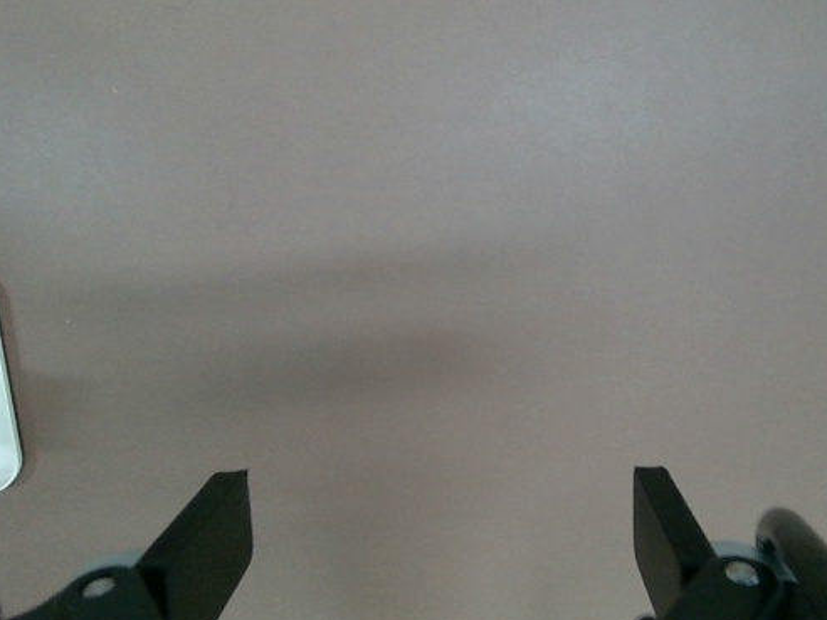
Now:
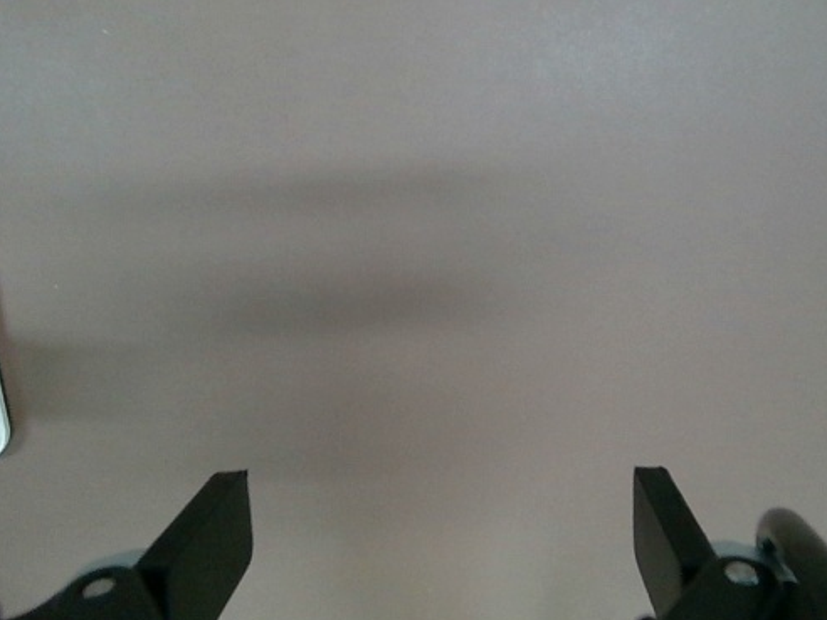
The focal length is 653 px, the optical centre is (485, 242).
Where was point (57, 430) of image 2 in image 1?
[66, 459]
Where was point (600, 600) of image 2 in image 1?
[585, 606]
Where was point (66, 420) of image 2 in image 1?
[74, 449]
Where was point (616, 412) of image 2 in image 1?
[586, 418]
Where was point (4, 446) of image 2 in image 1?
[16, 475]
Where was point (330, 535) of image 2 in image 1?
[323, 551]
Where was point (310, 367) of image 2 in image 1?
[301, 387]
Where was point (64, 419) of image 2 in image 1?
[73, 447]
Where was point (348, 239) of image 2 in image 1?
[333, 266]
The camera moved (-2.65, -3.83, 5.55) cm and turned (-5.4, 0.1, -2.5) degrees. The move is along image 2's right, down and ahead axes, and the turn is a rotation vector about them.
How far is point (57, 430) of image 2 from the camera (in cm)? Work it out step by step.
In image 1: (66, 459)
Lens distortion: small
With the camera's turn undone = (66, 459) rotated by (5.4, -0.1, 2.5) degrees = (67, 375)
Disparity in y = 375 - 430 = -55 px
Pixels from centre = 375 - 242 = 133 px
Depth = (focal length * move down - pixels from centre * move ahead) / disparity = (653 * (-3.83) - 133 * 5.55) / (-55) = (-2500.99 - 738.15) / (-55) = -3239.14 / (-55) = 58.9 cm
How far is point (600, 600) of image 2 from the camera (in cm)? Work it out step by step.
In image 1: (585, 606)
Lens distortion: small
With the camera's turn undone = (585, 606) rotated by (5.4, -0.1, 2.5) degrees = (565, 533)
Disparity in y = 533 - 600 = -67 px
Pixels from centre = 533 - 242 = 291 px
Depth = (focal length * move down - pixels from centre * move ahead) / disparity = (653 * (-3.83) - 291 * 5.55) / (-67) = (-2500.99 - 1615.05) / (-67) = -4116.04 / (-67) = 61.4 cm
